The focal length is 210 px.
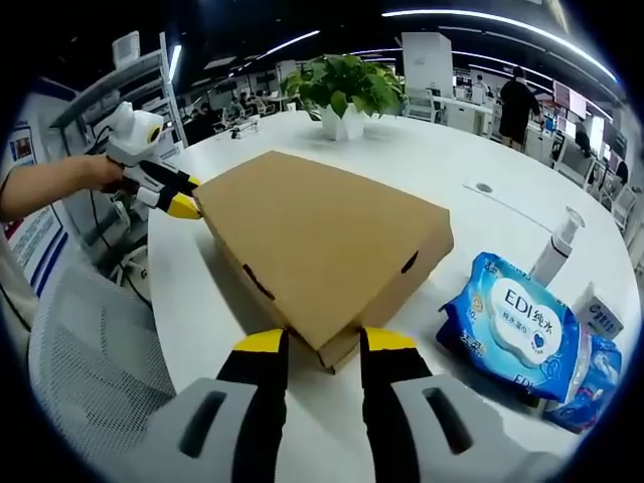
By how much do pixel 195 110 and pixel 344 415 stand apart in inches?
280.39

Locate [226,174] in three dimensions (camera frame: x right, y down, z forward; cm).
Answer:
(-13.6, -9.0, 27.0)

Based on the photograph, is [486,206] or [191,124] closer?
[486,206]

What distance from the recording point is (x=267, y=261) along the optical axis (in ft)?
0.453

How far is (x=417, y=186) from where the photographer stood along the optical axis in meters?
0.370

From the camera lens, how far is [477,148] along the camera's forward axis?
1.775ft

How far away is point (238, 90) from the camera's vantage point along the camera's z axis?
4.965 metres

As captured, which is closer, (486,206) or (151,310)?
(151,310)

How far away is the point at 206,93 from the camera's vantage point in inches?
180.23

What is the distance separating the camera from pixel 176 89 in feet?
13.038

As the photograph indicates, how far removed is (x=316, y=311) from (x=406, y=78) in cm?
595.2

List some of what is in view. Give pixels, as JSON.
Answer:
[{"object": "grey mesh chair", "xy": [85, 351]}, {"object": "clear pump bottle", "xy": [556, 247]}]

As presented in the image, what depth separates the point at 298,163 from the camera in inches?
9.93

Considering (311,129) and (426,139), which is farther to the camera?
(311,129)

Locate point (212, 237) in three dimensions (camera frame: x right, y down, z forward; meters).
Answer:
(-0.187, 0.000, 0.327)

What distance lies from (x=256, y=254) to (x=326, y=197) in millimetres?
80

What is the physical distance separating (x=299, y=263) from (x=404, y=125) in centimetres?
89.1

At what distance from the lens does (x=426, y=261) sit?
14.3 centimetres
